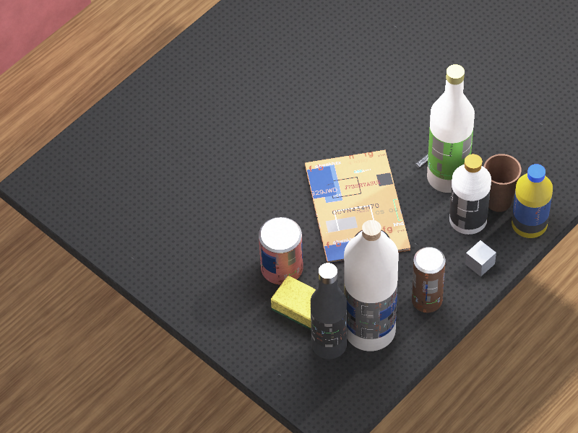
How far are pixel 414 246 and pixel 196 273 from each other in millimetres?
386

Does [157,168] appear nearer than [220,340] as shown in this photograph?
No

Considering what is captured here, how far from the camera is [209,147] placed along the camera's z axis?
3.495 m

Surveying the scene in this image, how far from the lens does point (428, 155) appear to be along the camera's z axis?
11.339ft

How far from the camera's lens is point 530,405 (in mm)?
3919

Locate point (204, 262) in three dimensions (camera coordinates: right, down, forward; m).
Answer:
(-0.150, 0.081, 3.353)

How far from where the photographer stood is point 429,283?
3.200m

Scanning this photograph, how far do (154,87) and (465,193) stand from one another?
2.187 ft

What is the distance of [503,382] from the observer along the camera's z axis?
3952mm

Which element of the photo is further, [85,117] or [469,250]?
[85,117]

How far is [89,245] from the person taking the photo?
133.09 inches

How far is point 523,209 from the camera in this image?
3.300 meters

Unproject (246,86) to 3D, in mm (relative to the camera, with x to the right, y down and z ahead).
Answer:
(-79, -243, 3573)

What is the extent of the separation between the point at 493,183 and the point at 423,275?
244 mm

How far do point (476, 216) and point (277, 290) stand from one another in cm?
37.4

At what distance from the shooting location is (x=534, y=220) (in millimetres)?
3317

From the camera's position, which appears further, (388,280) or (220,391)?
(220,391)
